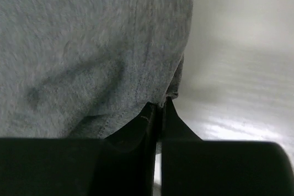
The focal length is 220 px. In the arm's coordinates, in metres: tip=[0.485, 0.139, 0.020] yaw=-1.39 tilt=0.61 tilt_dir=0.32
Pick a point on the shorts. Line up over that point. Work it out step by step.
Shorts: pixel (93, 36)
Spot straight below the gripper: (161, 101)
Error right in the picture ≈ -0.039 m
Error up in the picture ≈ 0.045 m
Picture right, in the arm's axes = (cos(yaw), sin(yaw)) = (cos(-1.39), sin(-1.39)) = (0.180, -0.984)
Picture up, in the arm's axes = (-sin(yaw), cos(yaw)) = (0.984, 0.180)
Move = error right · picture right + error up · picture up = -0.039 · (0.180, -0.984) + 0.045 · (0.984, 0.180) = (0.037, 0.046) m
Goal = tip + move = (0.485, 0.139) + (0.037, 0.046) = (0.522, 0.185) m
Length of the move = √(0.037² + 0.046²) = 0.059 m
Already lined up (within 0.02 m)? 0.059 ≥ 0.02, so no
